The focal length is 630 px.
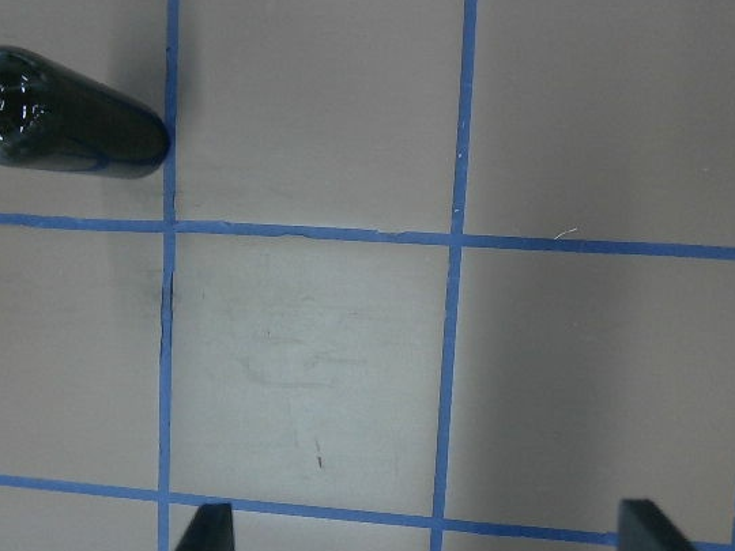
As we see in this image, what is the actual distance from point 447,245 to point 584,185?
0.116m

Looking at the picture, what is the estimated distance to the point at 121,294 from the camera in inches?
21.39

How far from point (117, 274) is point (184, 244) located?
65 millimetres

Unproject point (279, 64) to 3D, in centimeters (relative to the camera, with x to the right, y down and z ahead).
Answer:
(-7.1, -17.0, 51.3)

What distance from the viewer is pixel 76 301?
1.800 feet

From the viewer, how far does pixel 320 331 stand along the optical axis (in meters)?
0.525

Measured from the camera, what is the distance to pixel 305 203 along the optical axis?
0.519 metres

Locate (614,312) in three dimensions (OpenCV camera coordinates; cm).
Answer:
(19.5, 2.9, 49.5)

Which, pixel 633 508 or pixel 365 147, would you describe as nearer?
pixel 633 508

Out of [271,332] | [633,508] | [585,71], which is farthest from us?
[271,332]

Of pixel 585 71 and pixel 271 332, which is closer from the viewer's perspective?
pixel 585 71

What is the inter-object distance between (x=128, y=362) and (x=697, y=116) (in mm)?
503

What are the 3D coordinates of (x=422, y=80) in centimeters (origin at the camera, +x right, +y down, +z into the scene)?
(4.4, -15.4, 50.0)

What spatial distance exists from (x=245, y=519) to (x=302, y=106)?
1.161ft

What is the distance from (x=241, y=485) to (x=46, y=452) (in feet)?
0.591

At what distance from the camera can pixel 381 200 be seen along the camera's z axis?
1.676 feet

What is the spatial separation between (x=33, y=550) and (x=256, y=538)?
21.1 centimetres

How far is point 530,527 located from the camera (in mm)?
515

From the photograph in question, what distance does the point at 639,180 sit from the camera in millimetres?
486

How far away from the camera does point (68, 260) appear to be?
1.794 feet

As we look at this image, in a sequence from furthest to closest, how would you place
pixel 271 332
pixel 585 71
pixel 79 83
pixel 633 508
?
pixel 271 332
pixel 585 71
pixel 79 83
pixel 633 508

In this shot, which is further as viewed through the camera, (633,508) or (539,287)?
(539,287)

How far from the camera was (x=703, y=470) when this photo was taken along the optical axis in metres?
0.495
